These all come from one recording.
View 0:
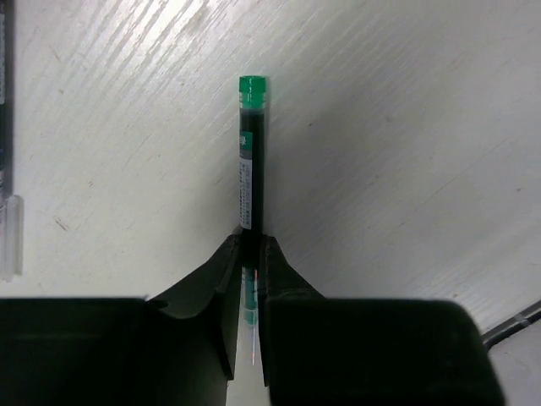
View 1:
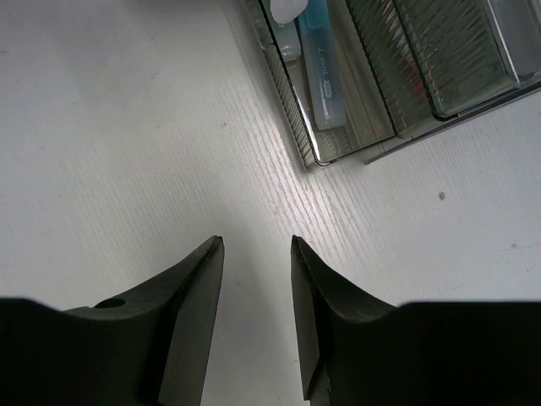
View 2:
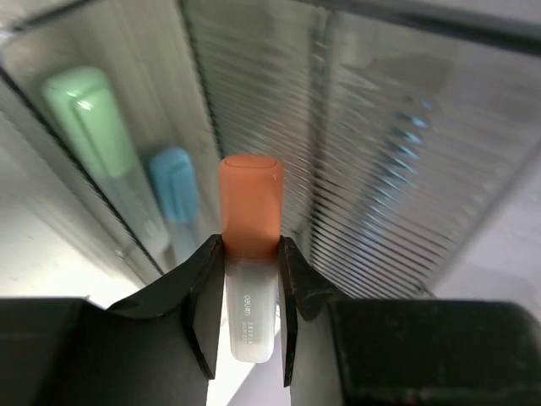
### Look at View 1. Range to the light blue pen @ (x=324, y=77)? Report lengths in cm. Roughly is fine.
25 cm.

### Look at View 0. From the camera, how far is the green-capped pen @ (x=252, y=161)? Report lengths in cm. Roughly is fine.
Close to 13 cm.

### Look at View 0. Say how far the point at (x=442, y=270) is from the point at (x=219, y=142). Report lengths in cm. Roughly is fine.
About 12 cm, straight-line.

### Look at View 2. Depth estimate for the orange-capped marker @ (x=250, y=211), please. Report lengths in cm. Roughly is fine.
Maybe 12 cm.

